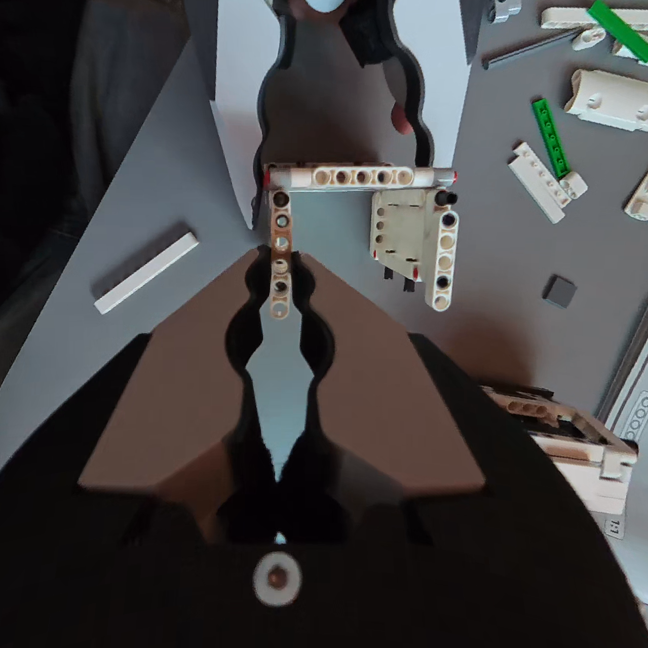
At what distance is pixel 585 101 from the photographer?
253 mm

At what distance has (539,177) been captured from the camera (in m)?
0.263

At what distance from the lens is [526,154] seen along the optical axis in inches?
10.18

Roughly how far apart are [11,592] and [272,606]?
0.110ft

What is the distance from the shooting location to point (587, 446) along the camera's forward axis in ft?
0.693

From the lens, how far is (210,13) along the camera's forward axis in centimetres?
14.3

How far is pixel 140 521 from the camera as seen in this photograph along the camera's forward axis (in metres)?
0.060

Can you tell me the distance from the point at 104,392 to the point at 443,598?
0.065m

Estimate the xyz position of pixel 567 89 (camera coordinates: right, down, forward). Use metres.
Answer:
(0.148, -0.146, 0.260)

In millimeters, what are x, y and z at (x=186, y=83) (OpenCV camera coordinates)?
(-81, -141, 223)

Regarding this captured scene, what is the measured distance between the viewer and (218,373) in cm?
8.4

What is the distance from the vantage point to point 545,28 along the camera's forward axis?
0.826ft

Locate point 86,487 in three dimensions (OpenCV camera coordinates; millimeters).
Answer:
(-37, 25, 62)

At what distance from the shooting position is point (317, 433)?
0.242 ft
